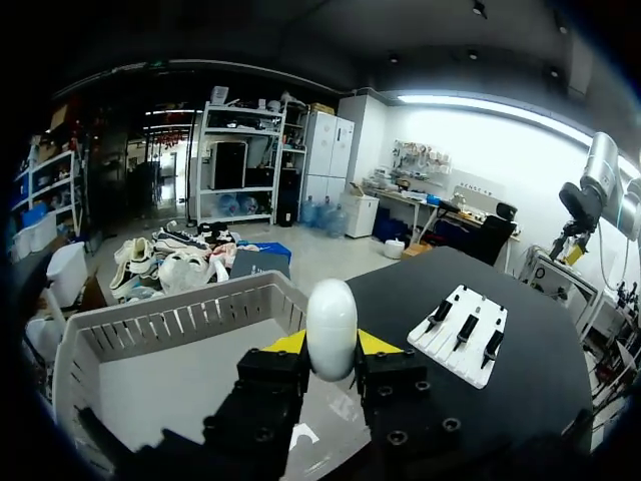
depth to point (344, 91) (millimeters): 3297
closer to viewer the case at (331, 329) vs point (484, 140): case at (331, 329)
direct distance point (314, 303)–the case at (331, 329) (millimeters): 17
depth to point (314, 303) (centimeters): 10.4
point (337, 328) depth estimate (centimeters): 9.5
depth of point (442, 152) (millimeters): 2858
